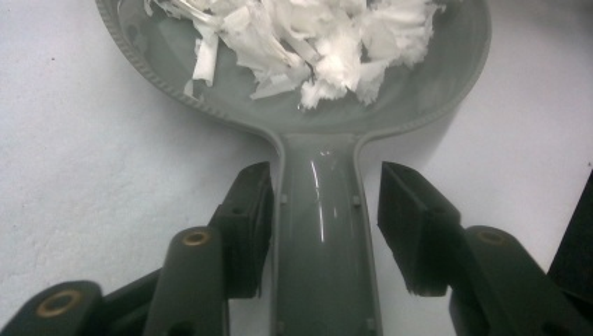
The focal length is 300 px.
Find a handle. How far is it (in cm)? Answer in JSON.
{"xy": [326, 300], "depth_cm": 7.7}
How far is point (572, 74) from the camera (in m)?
0.176
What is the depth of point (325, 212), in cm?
8.8
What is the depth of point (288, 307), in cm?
7.7
